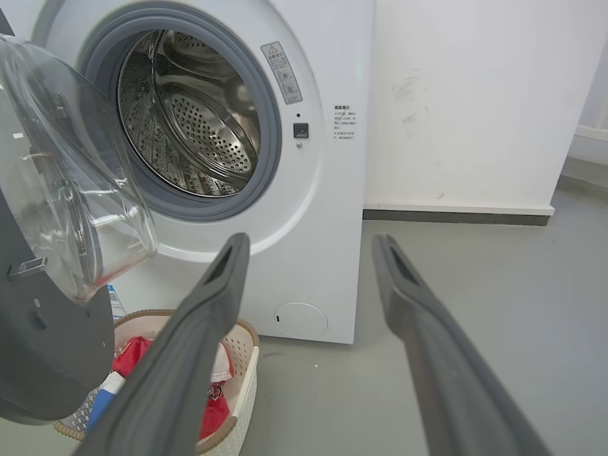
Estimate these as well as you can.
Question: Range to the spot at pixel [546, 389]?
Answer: Maybe 0.597m.

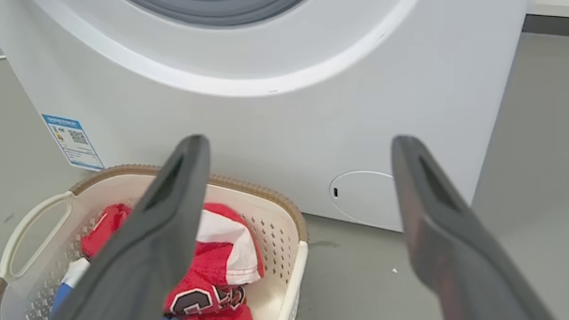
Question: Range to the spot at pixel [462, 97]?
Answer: Maybe 0.435m.

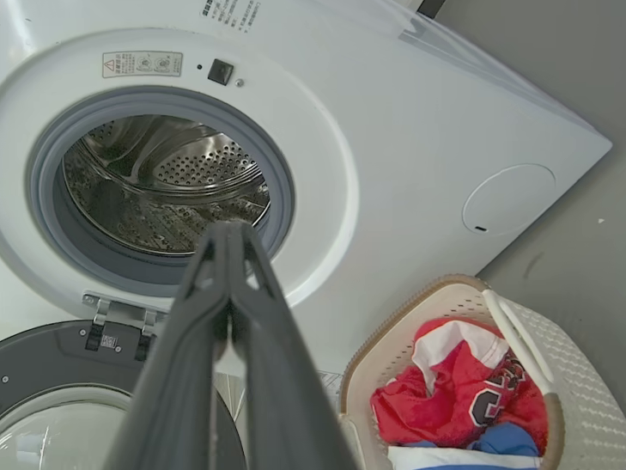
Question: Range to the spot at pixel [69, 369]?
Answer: Maybe 0.539m.

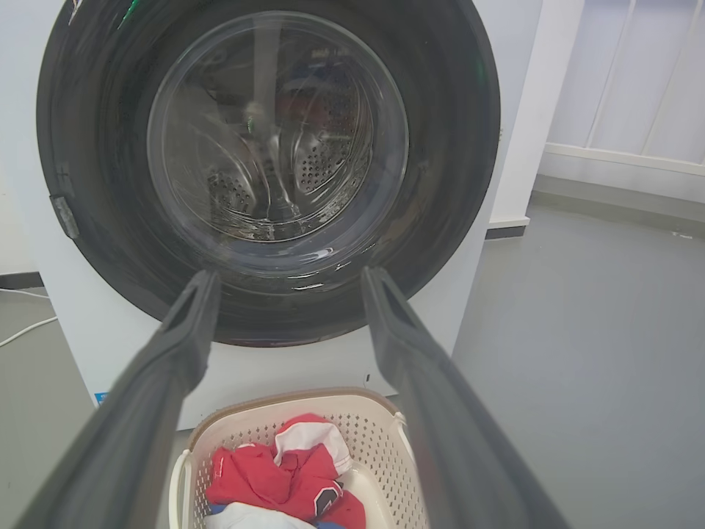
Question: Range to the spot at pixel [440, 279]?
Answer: Maybe 0.574m.

